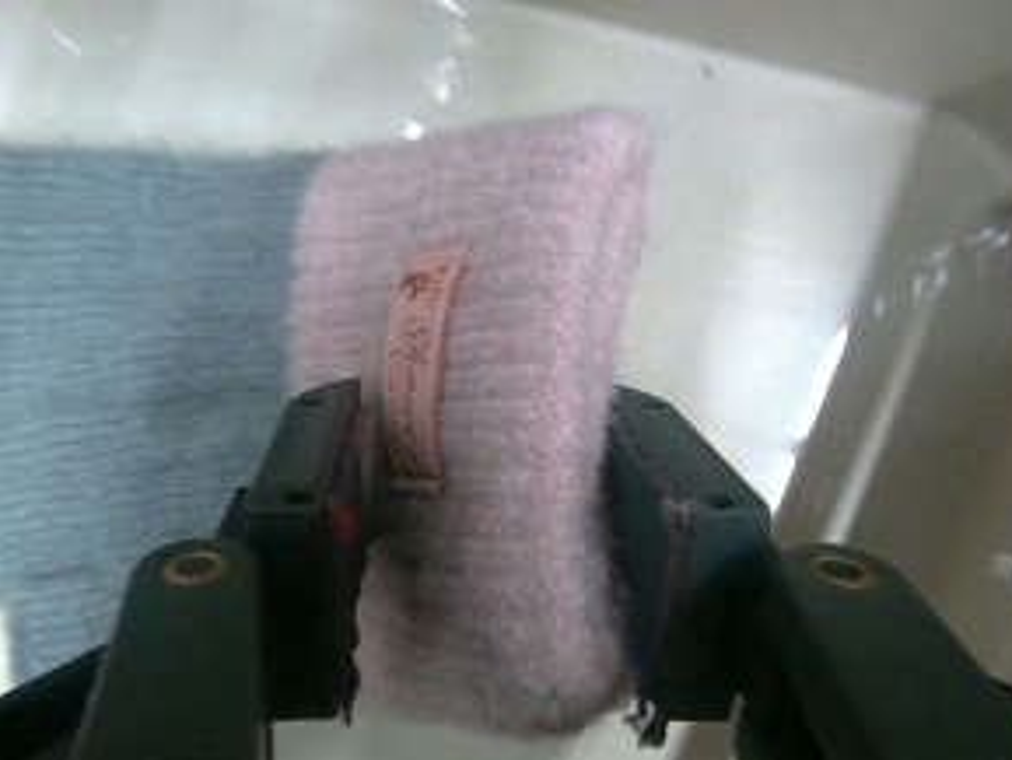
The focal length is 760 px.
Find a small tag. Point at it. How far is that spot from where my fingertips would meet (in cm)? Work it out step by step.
Where the fingertips would meet: at (471, 464), depth ≈ 11.2 cm
Small tag: at (421, 306), depth ≈ 9.5 cm
Ahead = object depth - fingertip depth = 9.5 - 11.2 = -1.7 cm
Right of the fingertips ≈ -0.8 cm
Down from the fingertips ≈ -2.1 cm
Total distance = √(ahead² + right² + down²) = √((-1.7)² + (-0.8)² + (-2.1)²) = 2.8 cm
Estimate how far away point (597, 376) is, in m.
0.090
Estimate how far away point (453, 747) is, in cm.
14.3
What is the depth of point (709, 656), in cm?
7.3
